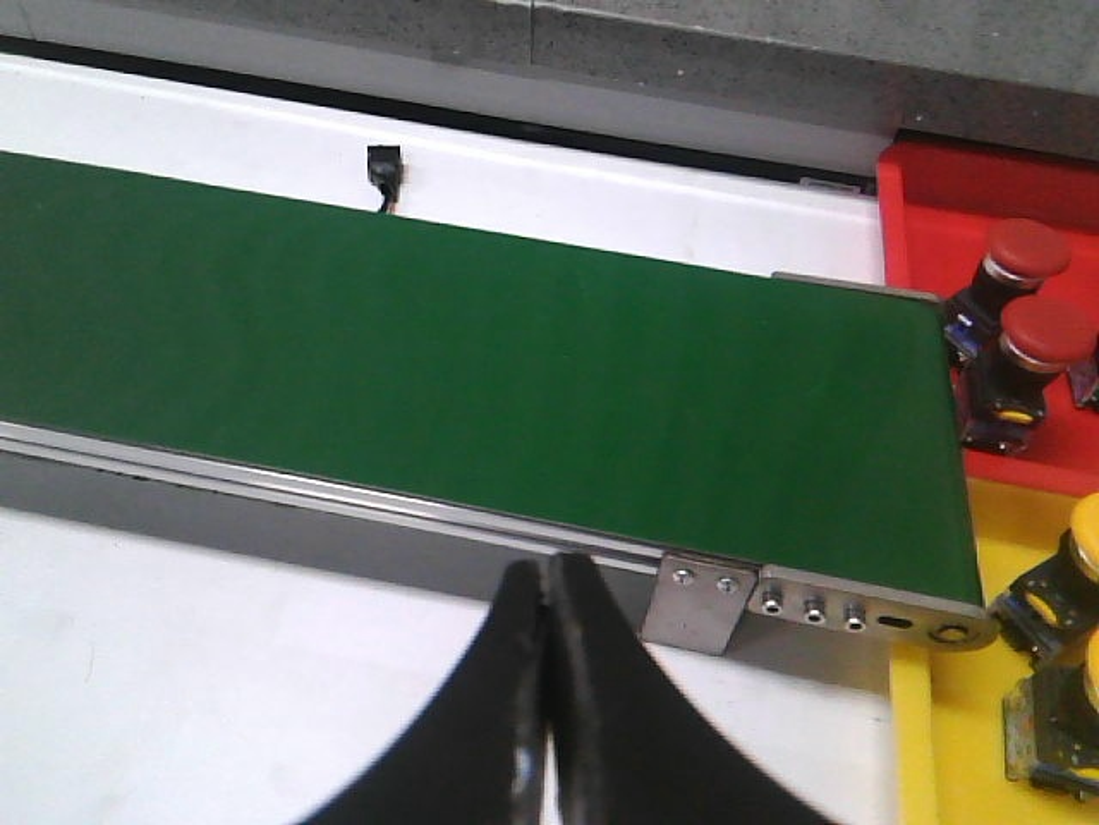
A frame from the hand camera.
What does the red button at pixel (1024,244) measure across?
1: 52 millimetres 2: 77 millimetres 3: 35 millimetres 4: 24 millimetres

3

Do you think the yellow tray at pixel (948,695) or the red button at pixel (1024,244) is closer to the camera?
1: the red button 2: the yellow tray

2

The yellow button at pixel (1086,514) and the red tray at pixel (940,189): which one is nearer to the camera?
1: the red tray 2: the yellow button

2

